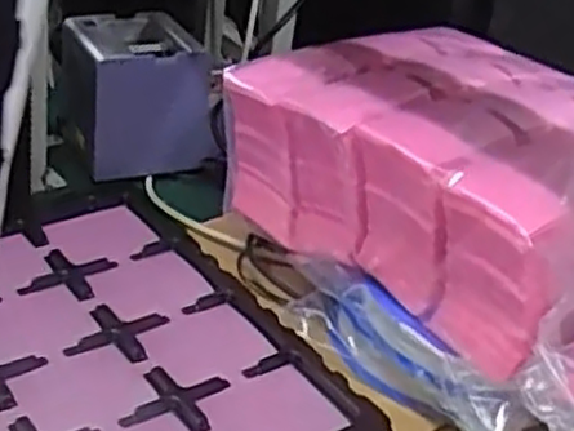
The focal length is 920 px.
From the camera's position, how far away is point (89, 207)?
2.640 feet

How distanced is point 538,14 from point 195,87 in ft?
1.40

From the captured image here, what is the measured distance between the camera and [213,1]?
48.07 inches

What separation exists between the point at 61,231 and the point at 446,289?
0.32 metres

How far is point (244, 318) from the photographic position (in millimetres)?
709

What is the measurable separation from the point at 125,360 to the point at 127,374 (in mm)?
17

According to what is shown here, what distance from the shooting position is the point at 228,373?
2.167 ft

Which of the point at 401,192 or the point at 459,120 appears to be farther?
the point at 459,120

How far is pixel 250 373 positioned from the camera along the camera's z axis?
0.67 metres

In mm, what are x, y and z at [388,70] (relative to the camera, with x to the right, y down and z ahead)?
(79, -115, 747)

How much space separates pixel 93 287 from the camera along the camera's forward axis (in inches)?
28.59

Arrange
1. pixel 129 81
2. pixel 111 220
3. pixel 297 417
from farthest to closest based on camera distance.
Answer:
pixel 129 81 > pixel 111 220 > pixel 297 417

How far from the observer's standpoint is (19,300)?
0.70m

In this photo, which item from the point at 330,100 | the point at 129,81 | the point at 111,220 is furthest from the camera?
the point at 129,81

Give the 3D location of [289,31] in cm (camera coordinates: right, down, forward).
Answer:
(0.2, -20.6, 104.1)

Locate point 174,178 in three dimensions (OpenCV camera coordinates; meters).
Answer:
(-0.120, -0.039, 0.970)

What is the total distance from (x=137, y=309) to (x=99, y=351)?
50 mm

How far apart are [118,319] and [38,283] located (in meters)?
0.08

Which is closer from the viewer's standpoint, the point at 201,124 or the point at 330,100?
the point at 330,100

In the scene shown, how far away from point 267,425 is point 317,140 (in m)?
0.22

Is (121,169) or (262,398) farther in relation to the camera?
(121,169)

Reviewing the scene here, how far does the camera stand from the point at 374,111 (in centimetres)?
66.0

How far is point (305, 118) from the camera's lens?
2.289ft
